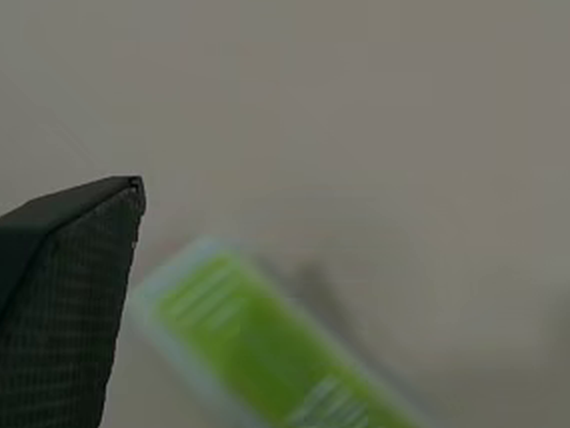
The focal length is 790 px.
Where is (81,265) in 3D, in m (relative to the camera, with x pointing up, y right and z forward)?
(-0.005, -0.021, 0.084)

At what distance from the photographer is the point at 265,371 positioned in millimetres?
149

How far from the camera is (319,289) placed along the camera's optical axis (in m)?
0.158

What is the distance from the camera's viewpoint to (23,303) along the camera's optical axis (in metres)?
0.070

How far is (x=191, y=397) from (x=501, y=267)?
0.063m

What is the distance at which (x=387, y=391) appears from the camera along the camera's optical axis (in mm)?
144

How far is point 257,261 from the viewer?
16.2cm

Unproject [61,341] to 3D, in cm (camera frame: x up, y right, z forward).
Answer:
(-1.2, -2.1, 7.9)

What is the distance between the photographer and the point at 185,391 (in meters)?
0.148

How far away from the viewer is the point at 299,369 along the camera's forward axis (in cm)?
14.9

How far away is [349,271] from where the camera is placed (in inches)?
6.25

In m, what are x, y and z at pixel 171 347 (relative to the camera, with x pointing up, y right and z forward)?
(-0.025, -0.021, 0.153)

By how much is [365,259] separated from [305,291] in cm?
1.4

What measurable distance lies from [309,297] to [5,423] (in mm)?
92

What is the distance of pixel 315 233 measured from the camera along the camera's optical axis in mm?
165
